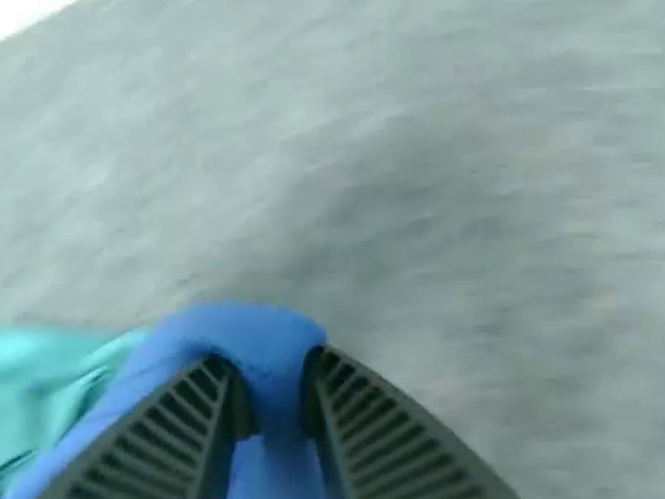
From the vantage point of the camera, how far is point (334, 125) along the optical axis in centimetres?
34.3

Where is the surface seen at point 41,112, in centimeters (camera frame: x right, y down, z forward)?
(-16.8, -7.9, 37.2)

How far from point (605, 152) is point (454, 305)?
0.341 feet

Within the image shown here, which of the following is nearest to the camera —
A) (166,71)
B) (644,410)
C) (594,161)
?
(644,410)

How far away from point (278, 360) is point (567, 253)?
0.219 m

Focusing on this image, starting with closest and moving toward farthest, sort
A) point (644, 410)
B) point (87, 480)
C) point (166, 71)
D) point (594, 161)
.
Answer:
point (87, 480), point (644, 410), point (594, 161), point (166, 71)

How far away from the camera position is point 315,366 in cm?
12.2

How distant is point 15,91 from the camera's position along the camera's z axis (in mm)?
378

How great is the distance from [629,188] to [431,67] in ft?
0.376

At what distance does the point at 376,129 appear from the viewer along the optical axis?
339 millimetres

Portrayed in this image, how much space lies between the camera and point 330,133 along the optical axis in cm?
34.2

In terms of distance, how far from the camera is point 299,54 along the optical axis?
0.357 meters

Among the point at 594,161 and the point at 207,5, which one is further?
the point at 207,5

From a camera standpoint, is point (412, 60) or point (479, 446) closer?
point (479, 446)

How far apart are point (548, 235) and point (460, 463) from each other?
23.7 cm

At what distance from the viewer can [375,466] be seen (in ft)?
0.310

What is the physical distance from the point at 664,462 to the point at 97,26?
1.210 feet

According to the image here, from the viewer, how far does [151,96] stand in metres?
0.364

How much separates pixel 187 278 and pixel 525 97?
0.194 metres

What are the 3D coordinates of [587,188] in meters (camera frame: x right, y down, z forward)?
(0.121, -0.029, 0.315)

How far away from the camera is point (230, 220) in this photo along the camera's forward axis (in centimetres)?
33.8

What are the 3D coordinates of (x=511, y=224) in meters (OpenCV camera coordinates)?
(0.086, -0.012, 0.316)
